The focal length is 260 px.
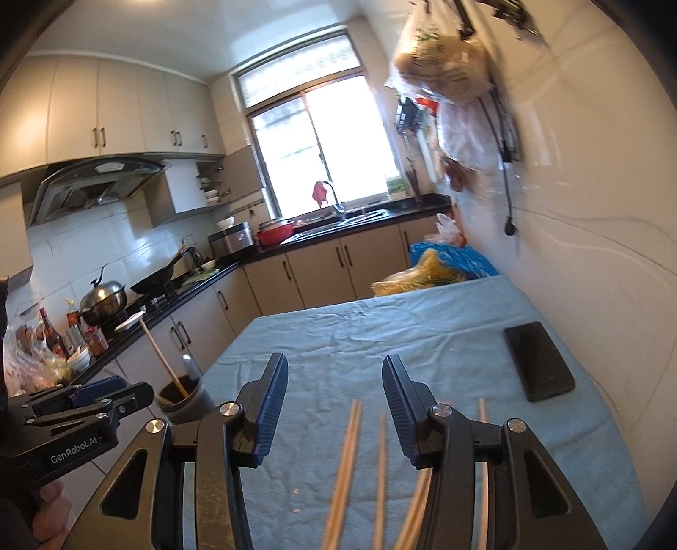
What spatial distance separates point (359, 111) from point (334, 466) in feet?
7.416

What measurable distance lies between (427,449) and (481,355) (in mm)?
358

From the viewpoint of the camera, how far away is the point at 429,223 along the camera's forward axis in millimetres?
1412

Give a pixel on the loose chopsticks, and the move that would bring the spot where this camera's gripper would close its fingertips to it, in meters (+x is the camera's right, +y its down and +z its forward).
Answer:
(353,449), offset (0.023, 0.151, 0.141)

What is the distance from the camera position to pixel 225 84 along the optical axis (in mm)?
1698

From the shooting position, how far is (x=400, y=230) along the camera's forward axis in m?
1.467

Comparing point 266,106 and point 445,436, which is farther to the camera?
point 266,106

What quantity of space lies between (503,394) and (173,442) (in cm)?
35.0

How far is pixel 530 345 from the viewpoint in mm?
310

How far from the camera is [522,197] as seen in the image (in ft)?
1.632

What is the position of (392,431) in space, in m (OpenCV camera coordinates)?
(0.072, 0.171, 0.281)

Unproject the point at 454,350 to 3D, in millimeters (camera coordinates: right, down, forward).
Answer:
(196, 94, 385)

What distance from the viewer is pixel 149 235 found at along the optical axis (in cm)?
153.6

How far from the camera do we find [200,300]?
132.1 centimetres

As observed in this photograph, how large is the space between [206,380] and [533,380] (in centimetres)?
59.9

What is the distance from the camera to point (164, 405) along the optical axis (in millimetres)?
281

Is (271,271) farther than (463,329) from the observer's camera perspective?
Yes

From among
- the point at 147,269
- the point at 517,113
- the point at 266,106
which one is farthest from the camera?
the point at 266,106
